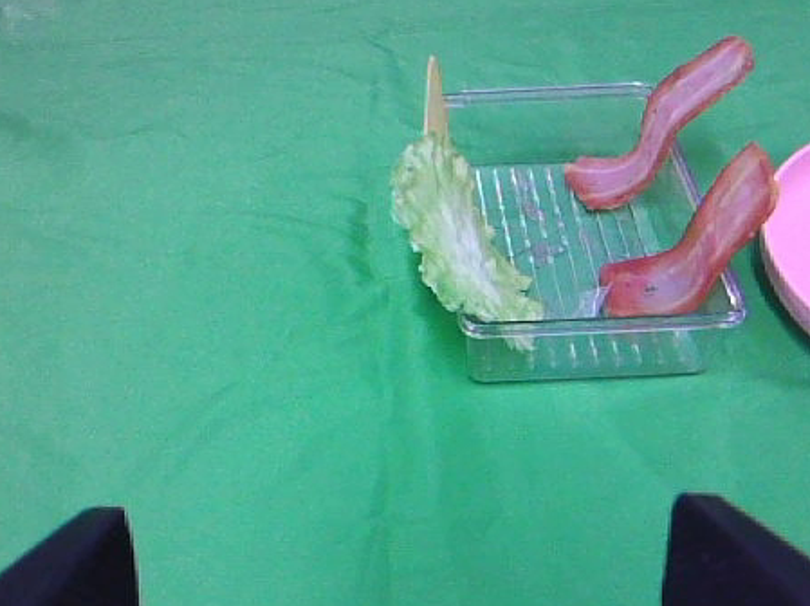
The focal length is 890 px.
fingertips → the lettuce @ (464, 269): 0.311 metres.
